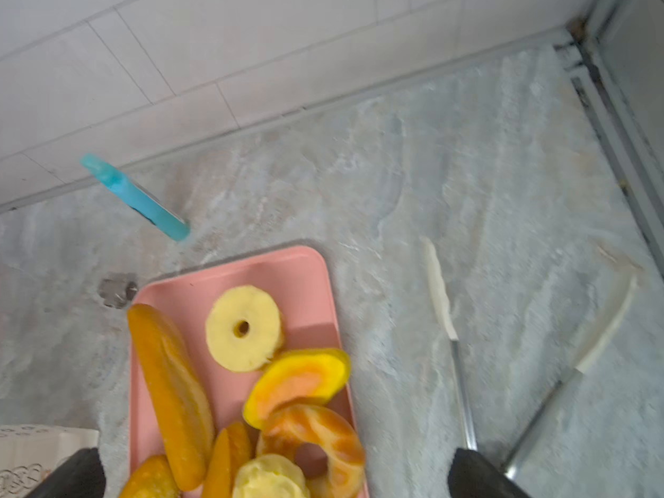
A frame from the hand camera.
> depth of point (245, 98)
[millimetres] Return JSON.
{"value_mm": 506}
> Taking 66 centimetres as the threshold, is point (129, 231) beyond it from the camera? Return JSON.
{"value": false}
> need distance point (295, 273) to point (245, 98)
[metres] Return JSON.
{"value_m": 0.252}
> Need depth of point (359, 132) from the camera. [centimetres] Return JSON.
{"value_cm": 49.2}
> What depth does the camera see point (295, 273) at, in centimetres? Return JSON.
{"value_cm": 43.4}
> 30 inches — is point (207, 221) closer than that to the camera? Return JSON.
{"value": true}
